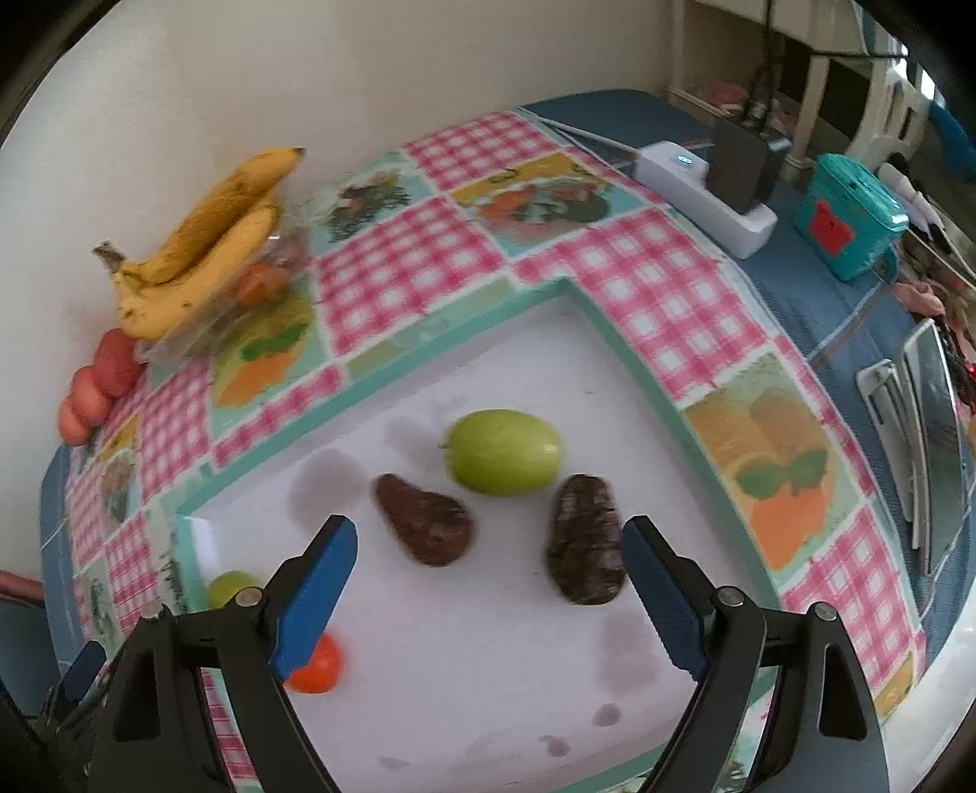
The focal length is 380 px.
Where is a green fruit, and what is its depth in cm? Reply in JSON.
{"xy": [499, 452], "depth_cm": 15.2}
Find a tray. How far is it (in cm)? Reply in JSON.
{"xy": [476, 681], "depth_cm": 15.0}
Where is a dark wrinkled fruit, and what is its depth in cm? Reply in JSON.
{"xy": [584, 560], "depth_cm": 13.5}
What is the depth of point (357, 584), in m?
0.18
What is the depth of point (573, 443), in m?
0.18
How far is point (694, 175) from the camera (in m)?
0.20
